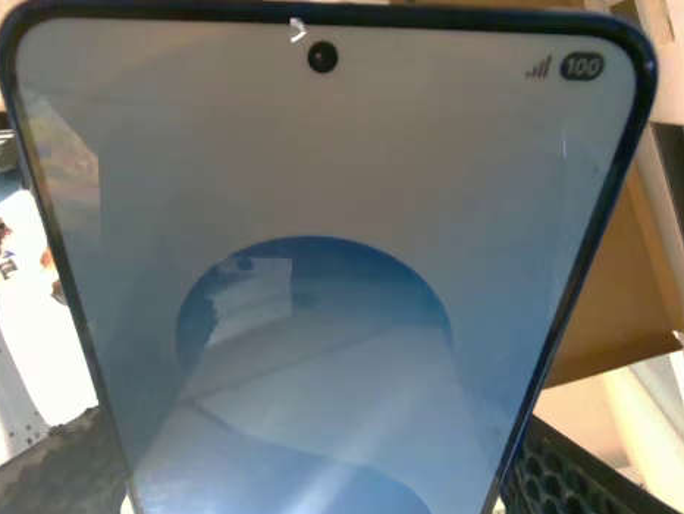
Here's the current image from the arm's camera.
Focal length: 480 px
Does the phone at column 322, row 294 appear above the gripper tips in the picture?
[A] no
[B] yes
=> [B]
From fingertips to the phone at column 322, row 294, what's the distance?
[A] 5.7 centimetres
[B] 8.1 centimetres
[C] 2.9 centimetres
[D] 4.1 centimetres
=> [D]
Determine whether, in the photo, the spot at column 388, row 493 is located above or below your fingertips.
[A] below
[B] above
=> [A]
